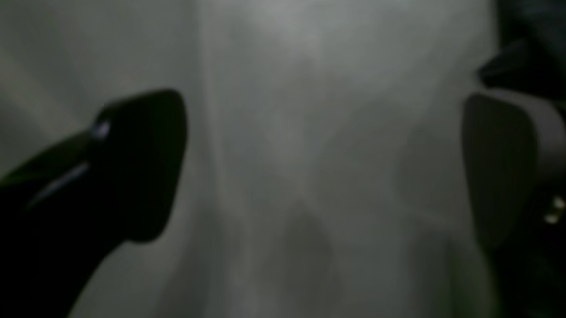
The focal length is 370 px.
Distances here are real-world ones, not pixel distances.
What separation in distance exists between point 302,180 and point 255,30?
0.077m

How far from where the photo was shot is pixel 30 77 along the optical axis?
184 millimetres

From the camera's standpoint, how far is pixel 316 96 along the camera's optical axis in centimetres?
17.6

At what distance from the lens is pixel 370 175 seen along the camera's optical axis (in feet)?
0.570

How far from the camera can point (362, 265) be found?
0.566 feet

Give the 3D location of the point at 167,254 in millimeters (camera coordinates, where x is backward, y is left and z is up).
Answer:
(-178, 52, -43)

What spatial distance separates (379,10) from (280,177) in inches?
3.80

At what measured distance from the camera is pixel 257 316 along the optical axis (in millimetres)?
174

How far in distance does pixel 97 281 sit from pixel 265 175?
0.290ft

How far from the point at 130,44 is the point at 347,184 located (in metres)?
0.123

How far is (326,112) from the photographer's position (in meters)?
0.176

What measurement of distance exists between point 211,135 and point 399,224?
99mm

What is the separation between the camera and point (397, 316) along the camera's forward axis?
17.1 centimetres

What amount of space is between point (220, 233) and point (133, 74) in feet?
0.280

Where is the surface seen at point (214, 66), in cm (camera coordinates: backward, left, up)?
(-17.9, 3.2, 4.5)

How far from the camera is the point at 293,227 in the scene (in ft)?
0.573

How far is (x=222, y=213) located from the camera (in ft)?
0.581

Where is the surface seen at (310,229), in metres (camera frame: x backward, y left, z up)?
(-0.174, -0.014, -0.033)
